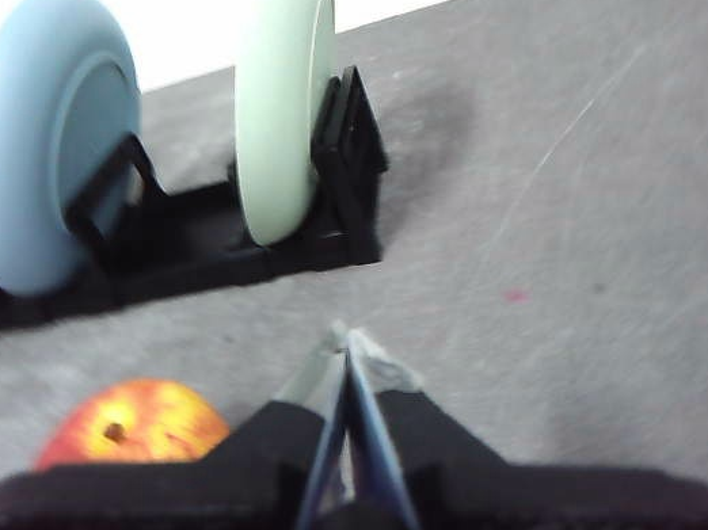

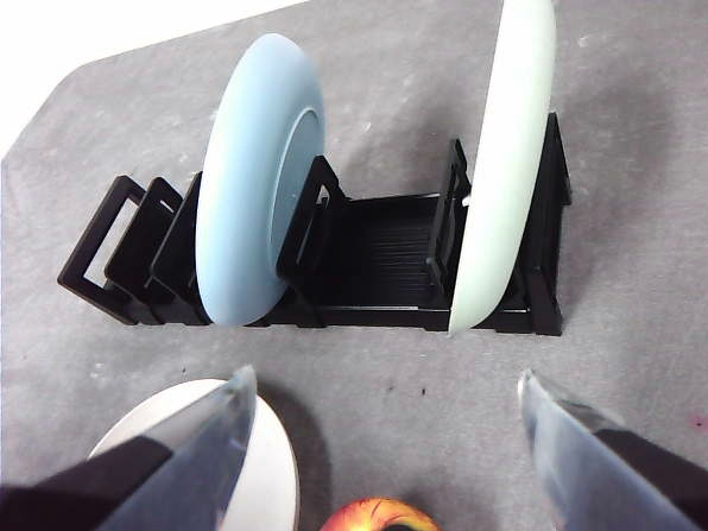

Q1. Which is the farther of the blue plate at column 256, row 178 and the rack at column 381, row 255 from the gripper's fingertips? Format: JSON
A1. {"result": "rack"}

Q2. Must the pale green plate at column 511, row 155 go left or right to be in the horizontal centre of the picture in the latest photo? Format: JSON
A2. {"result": "left"}

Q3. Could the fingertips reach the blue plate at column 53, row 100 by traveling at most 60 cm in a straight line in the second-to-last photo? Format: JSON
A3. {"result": true}

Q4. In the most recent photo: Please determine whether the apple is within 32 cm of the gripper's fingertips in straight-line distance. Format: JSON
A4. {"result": true}

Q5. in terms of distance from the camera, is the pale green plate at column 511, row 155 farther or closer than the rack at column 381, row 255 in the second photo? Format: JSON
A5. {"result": "closer"}

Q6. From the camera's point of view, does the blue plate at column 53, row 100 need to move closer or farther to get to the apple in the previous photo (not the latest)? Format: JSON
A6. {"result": "closer"}

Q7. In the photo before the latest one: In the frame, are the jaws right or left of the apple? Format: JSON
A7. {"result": "right"}

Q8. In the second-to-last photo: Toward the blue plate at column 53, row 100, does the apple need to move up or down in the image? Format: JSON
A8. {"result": "up"}

